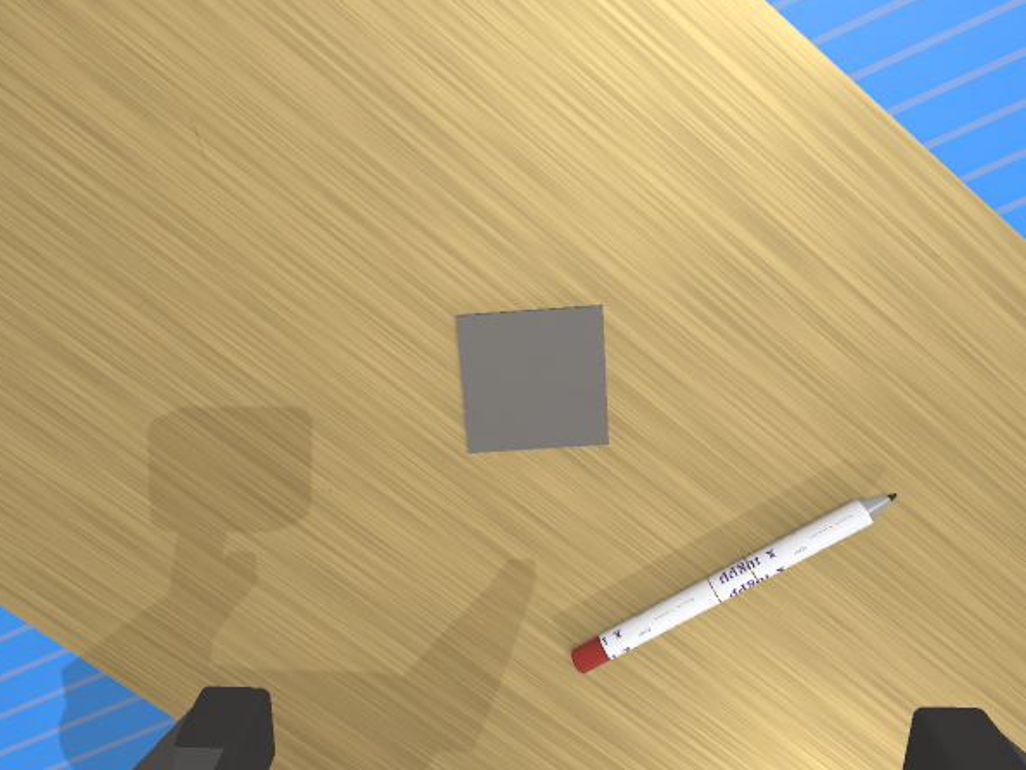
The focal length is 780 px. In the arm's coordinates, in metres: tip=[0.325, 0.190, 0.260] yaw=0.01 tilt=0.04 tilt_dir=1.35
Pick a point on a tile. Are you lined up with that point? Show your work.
Tile: at (533, 379)
Going straight down, the gripper lands at: (543, 382)
Offset right in the image: about -0.003 m
Offset up in the image: about 0.000 m
Image right, in the arm's axes = (cos(yaw), sin(yaw)) = (cos(0.01), sin(0.01)) = (1.000, 0.010)
Image up, in the arm's axes = (-sin(yaw), cos(yaw)) = (-0.010, 1.000)
Move = offset right * image right + offset up * image up = -0.003 * (1.000, 0.010) + 0.000 * (-0.010, 1.000) = (-0.003, 0.000) m
Target = tip + move = (0.325, 0.190) + (-0.003, 0.000) = (0.322, 0.190) m
Length of the move = sqrt((-0.003)^2 + 0.000^2) = 0.003 m
Lined up (within 0.02 m)? 0.003 < 0.02, so yes
